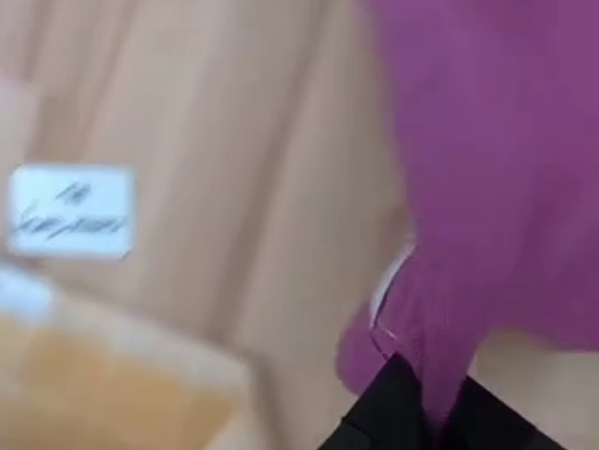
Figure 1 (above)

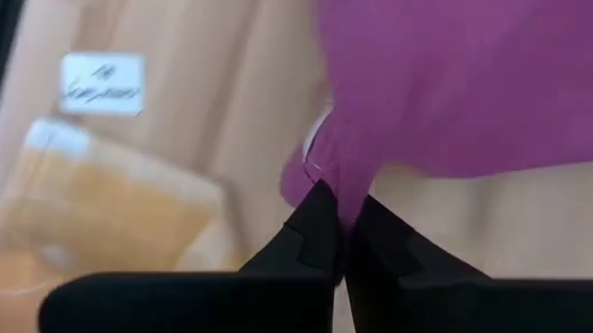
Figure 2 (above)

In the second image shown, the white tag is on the left.
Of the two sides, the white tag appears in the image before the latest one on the left.
